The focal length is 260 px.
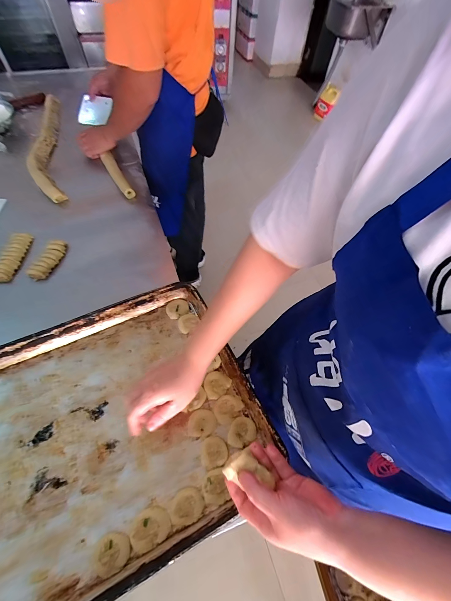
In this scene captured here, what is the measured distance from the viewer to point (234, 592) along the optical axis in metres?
1.00

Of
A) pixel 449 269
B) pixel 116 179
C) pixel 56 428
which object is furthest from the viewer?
pixel 116 179

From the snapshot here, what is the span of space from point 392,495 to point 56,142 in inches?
51.81

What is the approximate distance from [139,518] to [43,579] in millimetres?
129

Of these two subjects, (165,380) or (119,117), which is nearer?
(165,380)

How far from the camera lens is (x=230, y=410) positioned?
0.47 meters

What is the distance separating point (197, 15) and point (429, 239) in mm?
779

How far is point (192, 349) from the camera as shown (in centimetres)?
39.7

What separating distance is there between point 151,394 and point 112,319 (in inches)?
8.75

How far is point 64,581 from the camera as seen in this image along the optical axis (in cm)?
34.7

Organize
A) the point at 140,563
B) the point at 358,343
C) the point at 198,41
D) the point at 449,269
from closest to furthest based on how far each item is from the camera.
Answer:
the point at 449,269 → the point at 358,343 → the point at 140,563 → the point at 198,41

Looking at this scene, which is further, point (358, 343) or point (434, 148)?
point (358, 343)

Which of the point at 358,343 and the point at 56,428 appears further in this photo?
the point at 56,428

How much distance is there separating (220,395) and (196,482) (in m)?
0.14

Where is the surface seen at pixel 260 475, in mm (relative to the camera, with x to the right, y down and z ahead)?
(43, 217, 325)

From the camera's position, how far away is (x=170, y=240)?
1155 millimetres

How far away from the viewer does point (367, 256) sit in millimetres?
193

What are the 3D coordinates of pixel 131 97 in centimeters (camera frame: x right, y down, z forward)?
(-23.3, -50.6, 65.4)

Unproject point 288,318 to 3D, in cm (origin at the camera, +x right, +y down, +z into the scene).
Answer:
(12.0, 3.6, 50.4)

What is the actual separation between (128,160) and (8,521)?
991 millimetres

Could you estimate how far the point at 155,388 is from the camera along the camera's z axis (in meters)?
0.39

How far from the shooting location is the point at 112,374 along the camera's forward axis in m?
0.50

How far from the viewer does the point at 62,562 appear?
35.5cm
